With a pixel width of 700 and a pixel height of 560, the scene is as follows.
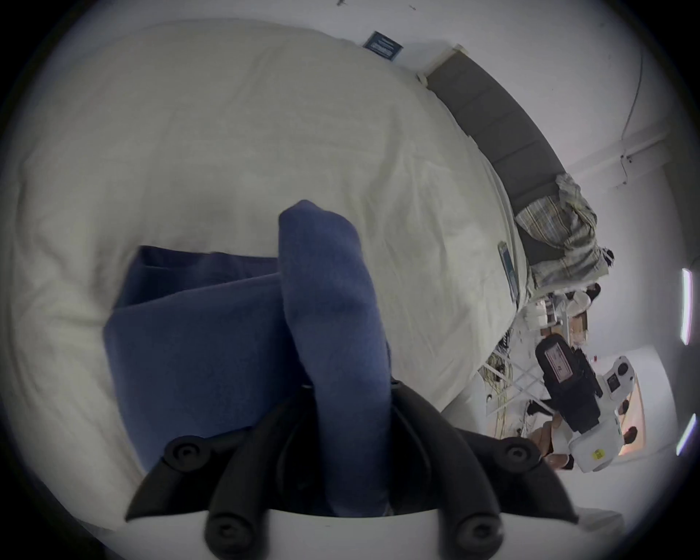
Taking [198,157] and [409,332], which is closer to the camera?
[198,157]

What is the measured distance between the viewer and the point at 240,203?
14.8 centimetres

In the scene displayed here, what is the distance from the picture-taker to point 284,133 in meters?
0.184

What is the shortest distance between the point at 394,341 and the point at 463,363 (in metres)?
0.156

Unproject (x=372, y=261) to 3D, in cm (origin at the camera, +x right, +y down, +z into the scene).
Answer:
(2.3, -1.9, 21.1)

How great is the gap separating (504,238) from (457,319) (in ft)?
1.356

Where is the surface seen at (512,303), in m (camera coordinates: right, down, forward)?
(0.444, 0.062, 0.454)

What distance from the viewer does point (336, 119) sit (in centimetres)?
23.5

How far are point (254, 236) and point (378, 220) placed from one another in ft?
0.448

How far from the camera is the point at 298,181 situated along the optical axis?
182 mm

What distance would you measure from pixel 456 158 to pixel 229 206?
0.543m

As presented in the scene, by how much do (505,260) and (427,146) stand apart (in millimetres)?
360

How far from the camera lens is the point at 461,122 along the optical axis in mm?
627

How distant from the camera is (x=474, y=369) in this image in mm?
291

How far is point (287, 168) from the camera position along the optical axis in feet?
0.583

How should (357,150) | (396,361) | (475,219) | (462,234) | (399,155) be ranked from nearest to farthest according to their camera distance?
(396,361) < (357,150) < (399,155) < (462,234) < (475,219)

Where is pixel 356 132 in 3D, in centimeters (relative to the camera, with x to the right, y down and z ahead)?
(0.9, -21.1, 24.9)

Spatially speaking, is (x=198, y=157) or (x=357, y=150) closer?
(x=198, y=157)

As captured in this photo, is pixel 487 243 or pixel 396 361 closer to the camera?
pixel 396 361

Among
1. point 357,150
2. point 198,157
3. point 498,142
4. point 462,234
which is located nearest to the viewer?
point 198,157

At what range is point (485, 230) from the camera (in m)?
0.416

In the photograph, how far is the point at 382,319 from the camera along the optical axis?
203 millimetres

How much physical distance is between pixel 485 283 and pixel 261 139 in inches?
17.03
